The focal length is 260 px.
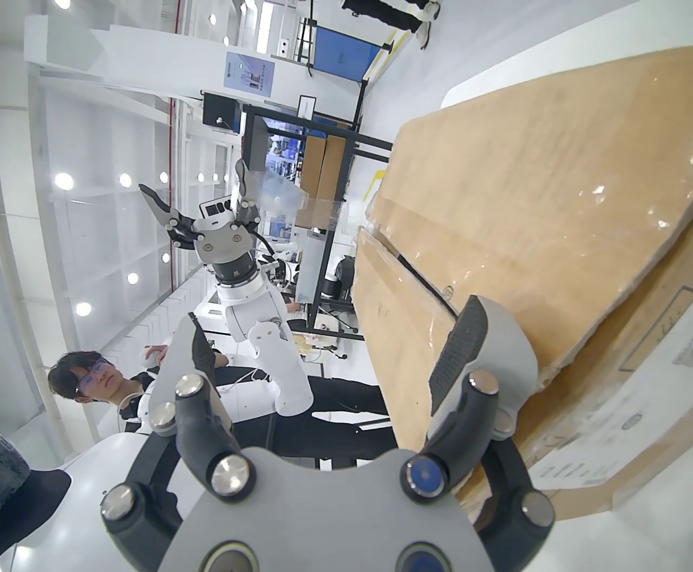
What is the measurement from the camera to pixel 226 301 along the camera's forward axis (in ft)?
1.29

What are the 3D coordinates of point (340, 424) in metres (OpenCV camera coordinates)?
(-0.013, 0.548, 0.991)

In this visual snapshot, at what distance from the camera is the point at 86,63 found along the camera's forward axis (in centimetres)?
293.4

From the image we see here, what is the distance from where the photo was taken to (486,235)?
0.479 feet

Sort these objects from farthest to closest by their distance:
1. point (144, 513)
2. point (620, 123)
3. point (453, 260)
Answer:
point (453, 260) → point (620, 123) → point (144, 513)

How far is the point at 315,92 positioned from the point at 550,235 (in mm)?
4014

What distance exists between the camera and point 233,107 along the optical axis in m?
3.31

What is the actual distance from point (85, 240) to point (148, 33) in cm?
276.3

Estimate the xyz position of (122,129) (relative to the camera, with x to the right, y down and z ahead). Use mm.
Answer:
(-3349, -2273, 3723)

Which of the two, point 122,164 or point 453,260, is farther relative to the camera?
point 122,164

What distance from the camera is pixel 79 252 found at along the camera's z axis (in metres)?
3.27

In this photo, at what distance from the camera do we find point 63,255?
120.26 inches

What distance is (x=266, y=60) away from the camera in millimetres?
3130

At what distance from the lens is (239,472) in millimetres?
55

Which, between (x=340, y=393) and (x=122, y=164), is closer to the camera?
(x=340, y=393)

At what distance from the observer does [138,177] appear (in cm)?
416.0

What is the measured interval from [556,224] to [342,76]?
13.227 ft

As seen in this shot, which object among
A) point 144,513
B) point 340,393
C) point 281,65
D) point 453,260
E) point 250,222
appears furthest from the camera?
point 281,65

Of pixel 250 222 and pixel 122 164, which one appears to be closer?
pixel 250 222

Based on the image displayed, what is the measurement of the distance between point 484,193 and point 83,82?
512.1 cm

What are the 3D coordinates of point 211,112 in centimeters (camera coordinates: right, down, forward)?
(-172.5, -219.2, 331.9)

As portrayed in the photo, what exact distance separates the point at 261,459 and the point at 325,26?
3837 mm

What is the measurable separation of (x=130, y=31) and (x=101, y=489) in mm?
4805
